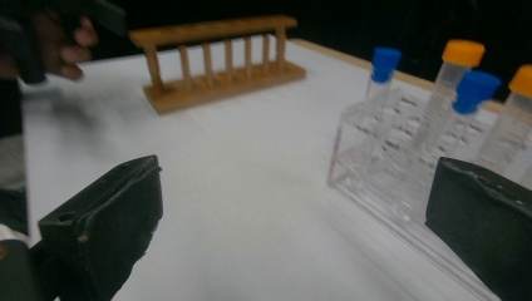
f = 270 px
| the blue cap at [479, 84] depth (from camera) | 0.136 m |
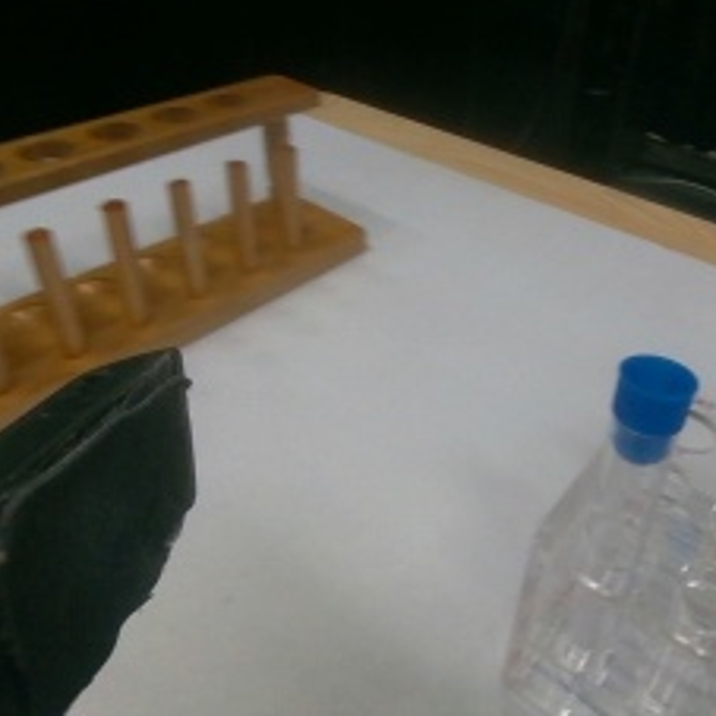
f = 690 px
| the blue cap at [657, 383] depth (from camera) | 0.141 m |
